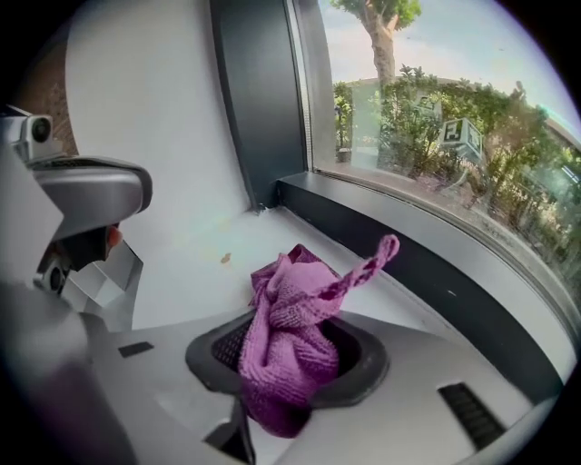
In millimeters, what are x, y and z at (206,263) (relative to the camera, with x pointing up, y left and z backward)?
(-39, 118, -174)

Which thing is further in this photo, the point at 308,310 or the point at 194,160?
the point at 194,160

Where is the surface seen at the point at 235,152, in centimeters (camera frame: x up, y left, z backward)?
(14.3, 9.4, -20.3)

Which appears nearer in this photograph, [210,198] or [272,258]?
[272,258]

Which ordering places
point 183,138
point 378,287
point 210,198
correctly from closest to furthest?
point 378,287
point 183,138
point 210,198

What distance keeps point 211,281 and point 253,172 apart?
0.552 ft

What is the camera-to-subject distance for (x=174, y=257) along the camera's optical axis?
192mm

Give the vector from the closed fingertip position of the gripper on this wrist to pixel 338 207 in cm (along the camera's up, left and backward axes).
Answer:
(8.4, -5.9, -3.7)

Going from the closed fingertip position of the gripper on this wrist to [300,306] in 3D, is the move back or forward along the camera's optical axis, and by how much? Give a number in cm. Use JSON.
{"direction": "back", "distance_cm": 3.3}

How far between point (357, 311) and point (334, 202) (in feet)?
0.363

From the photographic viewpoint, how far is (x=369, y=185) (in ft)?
0.568

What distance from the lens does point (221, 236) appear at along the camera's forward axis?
0.714ft

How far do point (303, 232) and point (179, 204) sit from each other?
21.3 cm

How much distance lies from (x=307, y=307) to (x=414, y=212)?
140 millimetres

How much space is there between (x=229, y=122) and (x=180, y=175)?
11.4 centimetres

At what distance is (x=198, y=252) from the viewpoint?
0.195 metres

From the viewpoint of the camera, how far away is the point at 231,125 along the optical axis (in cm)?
16.5

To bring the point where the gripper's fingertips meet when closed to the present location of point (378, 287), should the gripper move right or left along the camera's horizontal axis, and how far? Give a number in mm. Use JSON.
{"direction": "right", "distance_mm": 91}

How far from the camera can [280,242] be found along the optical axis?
18.7cm

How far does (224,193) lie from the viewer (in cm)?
23.1

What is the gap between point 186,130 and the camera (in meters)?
0.146

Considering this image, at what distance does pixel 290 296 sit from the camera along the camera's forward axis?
0.262 ft

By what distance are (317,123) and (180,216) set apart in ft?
0.960

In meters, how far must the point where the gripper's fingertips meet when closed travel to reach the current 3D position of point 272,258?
0.066

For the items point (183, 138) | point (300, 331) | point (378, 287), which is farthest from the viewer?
point (183, 138)

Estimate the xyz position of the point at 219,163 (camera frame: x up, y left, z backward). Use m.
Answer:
(0.122, 0.120, -0.199)
